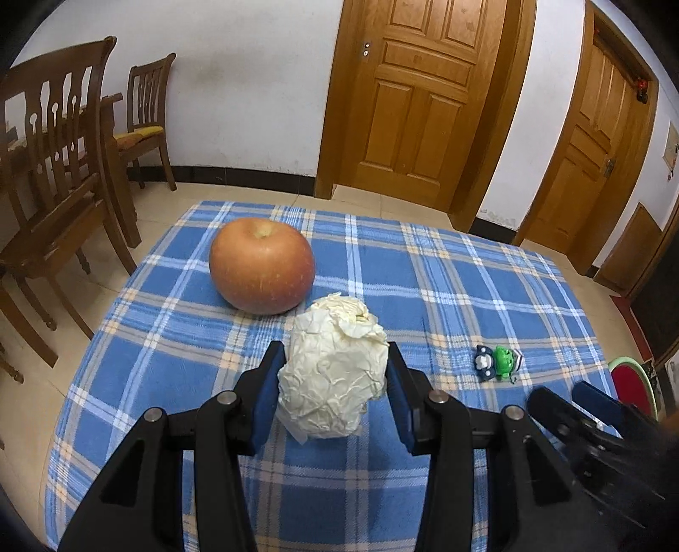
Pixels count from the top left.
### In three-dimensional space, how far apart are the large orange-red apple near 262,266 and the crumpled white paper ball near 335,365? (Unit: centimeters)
8.7 centimeters

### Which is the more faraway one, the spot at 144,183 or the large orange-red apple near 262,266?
the spot at 144,183

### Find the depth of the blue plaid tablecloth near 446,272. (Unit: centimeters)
25.4 centimeters

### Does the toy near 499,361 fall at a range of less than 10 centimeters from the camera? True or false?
false

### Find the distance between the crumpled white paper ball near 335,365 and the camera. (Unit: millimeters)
92 millimeters

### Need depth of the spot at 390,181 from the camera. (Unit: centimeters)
157.4 centimeters

